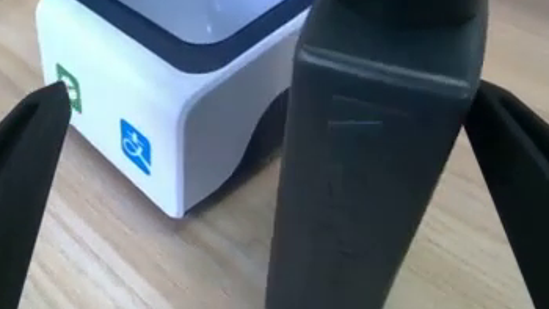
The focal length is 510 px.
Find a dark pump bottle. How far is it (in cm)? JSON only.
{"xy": [394, 32], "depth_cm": 9.9}
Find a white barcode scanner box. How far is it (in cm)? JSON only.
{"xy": [185, 49], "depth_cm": 17.1}
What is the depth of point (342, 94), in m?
0.097
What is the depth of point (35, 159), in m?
0.101
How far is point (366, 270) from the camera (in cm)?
13.1
